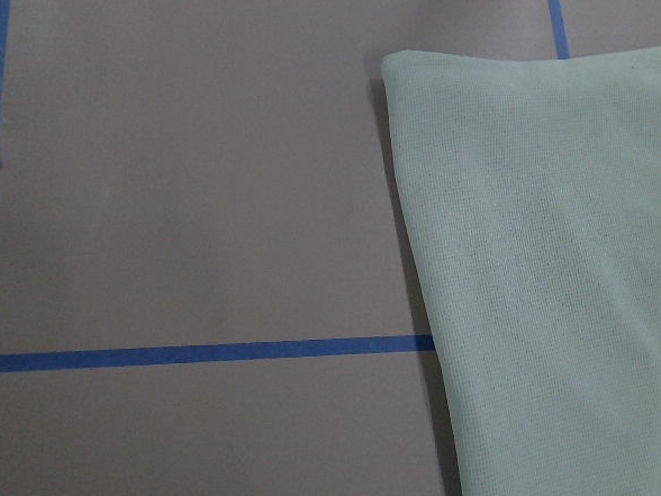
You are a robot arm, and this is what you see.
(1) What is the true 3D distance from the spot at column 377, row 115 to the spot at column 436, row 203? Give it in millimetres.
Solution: Approximately 75 mm.
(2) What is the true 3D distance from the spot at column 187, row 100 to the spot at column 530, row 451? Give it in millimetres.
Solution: Approximately 312 mm.
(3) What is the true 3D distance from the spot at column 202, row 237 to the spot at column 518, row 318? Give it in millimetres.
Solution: Approximately 209 mm.
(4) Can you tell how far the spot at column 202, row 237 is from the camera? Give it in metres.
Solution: Approximately 0.328 m.
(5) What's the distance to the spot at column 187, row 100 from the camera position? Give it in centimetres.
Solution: Approximately 34.9 cm.
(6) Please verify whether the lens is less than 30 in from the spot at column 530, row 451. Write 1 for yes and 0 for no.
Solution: 1
